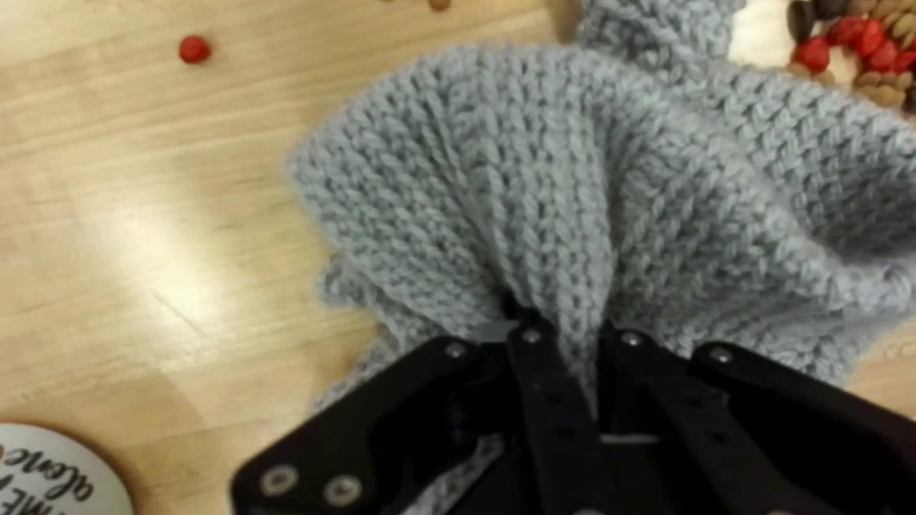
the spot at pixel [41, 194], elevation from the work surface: 0.0 cm
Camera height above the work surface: 15.8 cm
